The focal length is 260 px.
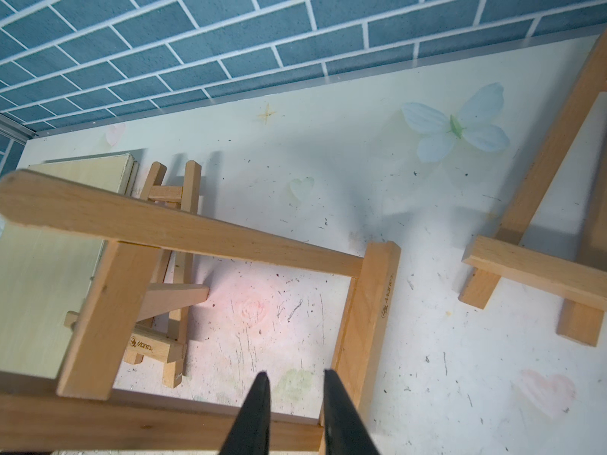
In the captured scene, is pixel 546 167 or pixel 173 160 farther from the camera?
pixel 173 160

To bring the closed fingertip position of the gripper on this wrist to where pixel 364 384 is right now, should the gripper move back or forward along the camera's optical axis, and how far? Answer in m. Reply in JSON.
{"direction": "forward", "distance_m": 0.097}

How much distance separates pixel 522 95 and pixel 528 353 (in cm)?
25.1

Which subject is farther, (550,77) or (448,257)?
(550,77)

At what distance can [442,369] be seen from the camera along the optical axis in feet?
0.80

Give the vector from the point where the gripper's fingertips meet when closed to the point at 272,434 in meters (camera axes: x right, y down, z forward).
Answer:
(-0.015, 0.068, 0.063)

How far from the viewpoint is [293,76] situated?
0.41 metres

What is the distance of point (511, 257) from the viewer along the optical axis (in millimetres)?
214

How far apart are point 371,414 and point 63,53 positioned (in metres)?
0.65

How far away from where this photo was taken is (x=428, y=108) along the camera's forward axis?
32.5 centimetres

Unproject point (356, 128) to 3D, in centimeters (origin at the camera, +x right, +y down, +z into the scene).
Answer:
(6.8, -12.1, 34.7)

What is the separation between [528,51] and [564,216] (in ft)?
0.61

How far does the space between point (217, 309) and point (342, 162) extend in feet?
0.79

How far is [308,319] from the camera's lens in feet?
0.95

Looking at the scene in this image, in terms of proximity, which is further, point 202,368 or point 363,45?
point 363,45

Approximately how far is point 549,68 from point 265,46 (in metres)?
0.34

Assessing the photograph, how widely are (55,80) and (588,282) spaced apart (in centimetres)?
78.0

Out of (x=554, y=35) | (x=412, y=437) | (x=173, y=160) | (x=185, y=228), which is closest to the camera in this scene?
(x=185, y=228)

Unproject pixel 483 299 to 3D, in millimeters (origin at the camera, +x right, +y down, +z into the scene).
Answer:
(160, 60, 236)

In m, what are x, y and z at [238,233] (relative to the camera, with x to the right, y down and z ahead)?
(-0.033, 0.003, 0.129)

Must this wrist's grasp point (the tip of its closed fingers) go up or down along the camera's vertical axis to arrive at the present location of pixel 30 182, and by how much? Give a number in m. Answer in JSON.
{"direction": "up", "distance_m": 0.067}

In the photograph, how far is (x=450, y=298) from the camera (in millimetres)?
259

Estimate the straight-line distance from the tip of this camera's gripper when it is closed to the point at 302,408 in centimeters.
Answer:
21.0

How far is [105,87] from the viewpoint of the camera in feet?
1.52

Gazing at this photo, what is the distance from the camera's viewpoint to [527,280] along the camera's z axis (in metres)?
0.22

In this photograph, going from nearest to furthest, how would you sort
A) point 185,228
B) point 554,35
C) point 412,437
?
point 185,228 < point 412,437 < point 554,35

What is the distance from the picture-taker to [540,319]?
0.24 meters
